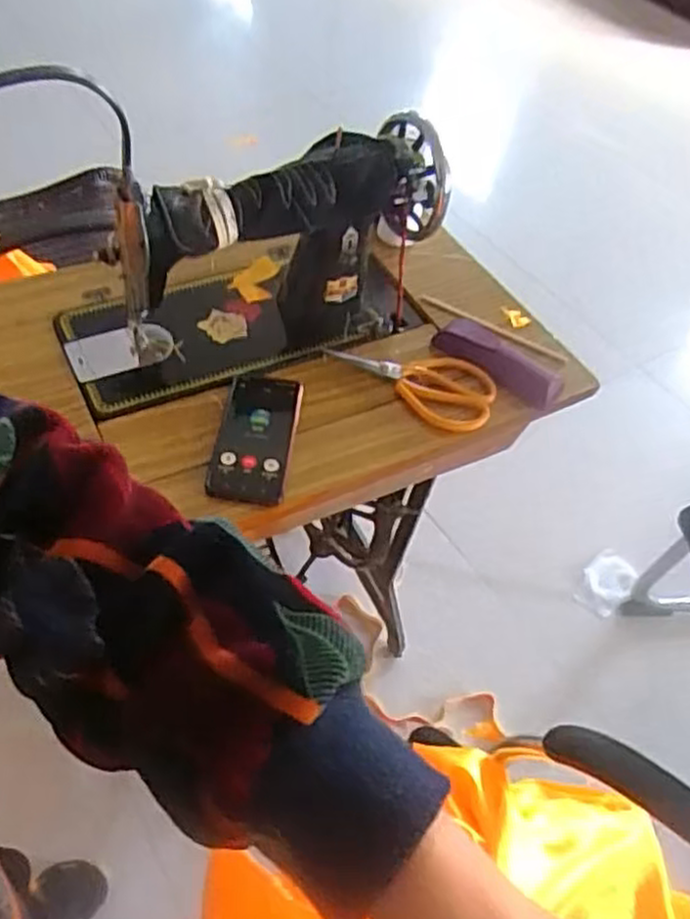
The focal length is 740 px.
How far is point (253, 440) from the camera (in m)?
0.744
